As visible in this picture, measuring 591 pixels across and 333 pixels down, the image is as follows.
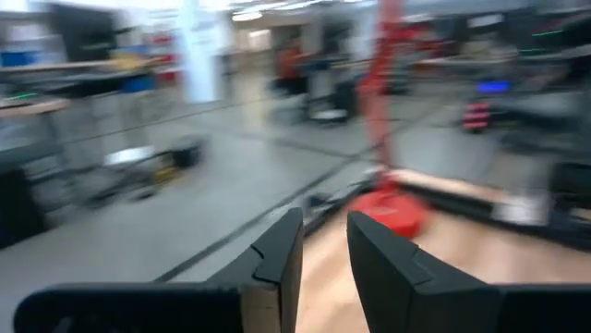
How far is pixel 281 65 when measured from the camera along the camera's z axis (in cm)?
407.8

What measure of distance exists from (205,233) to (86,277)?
69.5cm

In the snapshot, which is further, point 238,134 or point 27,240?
point 238,134

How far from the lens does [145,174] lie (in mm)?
3013

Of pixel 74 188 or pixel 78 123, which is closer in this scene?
pixel 74 188

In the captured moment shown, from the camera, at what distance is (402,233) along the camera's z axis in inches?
21.28

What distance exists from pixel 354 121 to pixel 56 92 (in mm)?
3575

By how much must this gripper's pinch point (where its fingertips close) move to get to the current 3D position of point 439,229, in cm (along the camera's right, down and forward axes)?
(25.8, 9.6, 45.6)

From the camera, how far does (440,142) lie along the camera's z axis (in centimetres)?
351.6

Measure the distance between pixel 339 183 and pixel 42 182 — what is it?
2.29 metres

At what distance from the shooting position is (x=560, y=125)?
0.81 metres

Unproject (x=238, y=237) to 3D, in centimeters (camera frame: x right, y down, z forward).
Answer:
(-39.3, 44.9, 197.9)

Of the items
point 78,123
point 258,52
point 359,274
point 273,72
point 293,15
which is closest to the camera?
point 359,274

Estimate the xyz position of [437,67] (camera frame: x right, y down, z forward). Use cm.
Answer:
(267.0, -196.0, 570.6)

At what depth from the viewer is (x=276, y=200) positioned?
243.2 centimetres

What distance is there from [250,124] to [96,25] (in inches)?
95.40

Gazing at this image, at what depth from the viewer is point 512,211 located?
572 millimetres

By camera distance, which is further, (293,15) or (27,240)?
(293,15)

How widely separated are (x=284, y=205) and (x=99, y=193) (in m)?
1.61

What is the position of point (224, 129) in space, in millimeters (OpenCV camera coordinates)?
(-1083, -594, 4424)

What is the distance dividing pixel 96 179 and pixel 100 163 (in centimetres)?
24.7

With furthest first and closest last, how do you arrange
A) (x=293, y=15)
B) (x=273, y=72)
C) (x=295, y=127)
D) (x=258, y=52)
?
(x=258, y=52), (x=293, y=15), (x=295, y=127), (x=273, y=72)

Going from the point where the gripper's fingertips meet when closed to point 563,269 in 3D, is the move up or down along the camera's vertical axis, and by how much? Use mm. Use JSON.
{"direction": "down", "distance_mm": 136}

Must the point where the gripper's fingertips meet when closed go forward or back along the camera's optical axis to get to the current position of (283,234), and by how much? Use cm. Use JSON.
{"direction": "back", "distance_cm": 2.6}

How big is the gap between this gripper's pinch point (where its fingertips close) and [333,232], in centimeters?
47.6

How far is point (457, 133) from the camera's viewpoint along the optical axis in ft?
12.52

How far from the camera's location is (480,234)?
0.55 meters
